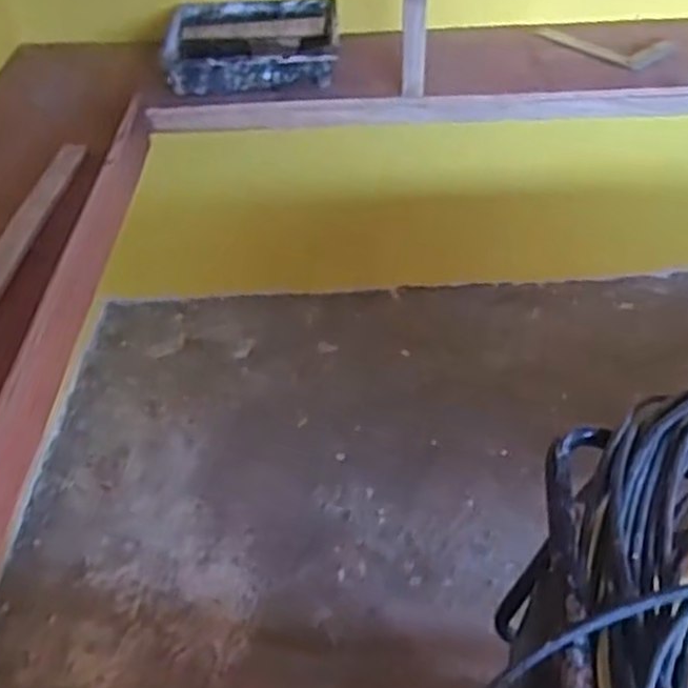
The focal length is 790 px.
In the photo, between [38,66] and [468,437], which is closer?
[38,66]

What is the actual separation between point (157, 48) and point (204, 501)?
95.3cm

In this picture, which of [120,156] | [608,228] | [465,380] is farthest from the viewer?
[608,228]

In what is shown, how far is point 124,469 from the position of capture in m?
1.828

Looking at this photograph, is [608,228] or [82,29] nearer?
[82,29]

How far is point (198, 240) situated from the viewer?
8.081 ft

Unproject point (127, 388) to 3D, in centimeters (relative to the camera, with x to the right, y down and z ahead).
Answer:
(-53.8, 11.1, 197.7)

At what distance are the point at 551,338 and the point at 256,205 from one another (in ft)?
3.299

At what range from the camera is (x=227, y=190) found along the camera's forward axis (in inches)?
94.43

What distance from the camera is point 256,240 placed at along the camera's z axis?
2531 mm

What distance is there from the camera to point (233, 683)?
140.5 cm

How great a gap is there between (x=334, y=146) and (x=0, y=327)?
1551 millimetres

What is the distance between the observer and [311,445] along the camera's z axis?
1.833 meters

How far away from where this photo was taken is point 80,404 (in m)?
1.947

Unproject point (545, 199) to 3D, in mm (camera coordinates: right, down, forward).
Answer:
(628, -451, 2437)

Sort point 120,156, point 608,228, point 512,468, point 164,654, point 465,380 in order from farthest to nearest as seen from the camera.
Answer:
point 608,228, point 465,380, point 512,468, point 164,654, point 120,156

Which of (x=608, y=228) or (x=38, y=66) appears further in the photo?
(x=608, y=228)

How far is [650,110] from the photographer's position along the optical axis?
163.0 cm

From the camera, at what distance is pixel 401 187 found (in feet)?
8.240

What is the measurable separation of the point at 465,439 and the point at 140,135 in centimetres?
98.4

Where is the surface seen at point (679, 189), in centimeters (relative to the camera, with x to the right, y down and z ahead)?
(92.9, -42.7, 215.9)

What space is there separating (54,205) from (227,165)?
3.973 ft

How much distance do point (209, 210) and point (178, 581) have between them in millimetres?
1215
